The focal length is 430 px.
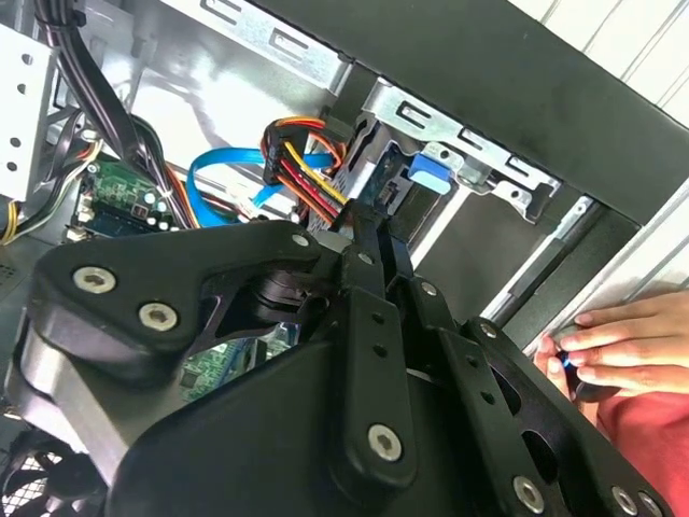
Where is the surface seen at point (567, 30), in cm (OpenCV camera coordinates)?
(15.6, -15.7, 29.3)

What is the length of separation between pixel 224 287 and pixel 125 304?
0.03 meters

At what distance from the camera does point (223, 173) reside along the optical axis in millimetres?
328

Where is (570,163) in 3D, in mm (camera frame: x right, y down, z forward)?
(82, -34, 153)

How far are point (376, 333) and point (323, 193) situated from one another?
0.08m

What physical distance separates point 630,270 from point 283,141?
382 millimetres

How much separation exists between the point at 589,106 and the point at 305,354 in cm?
12.9

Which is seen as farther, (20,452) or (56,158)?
(20,452)

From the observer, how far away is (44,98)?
14.6 centimetres

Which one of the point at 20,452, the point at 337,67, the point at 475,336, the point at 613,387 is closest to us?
the point at 475,336

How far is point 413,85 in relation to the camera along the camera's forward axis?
13.7cm

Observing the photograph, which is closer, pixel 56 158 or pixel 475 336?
pixel 475 336

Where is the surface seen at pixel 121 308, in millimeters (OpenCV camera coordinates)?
(-35, 8, 67)

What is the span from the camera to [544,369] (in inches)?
16.50

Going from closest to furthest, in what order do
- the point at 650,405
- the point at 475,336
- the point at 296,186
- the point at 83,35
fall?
the point at 475,336
the point at 296,186
the point at 83,35
the point at 650,405

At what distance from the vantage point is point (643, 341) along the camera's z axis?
1.209ft

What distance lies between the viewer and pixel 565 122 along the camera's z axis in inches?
5.71

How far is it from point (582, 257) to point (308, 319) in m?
0.13

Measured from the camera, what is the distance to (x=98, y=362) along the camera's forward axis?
0.07m

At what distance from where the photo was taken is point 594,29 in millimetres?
293

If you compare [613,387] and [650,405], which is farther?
[650,405]

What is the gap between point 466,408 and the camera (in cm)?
7.8

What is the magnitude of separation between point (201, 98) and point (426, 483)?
29.8 centimetres
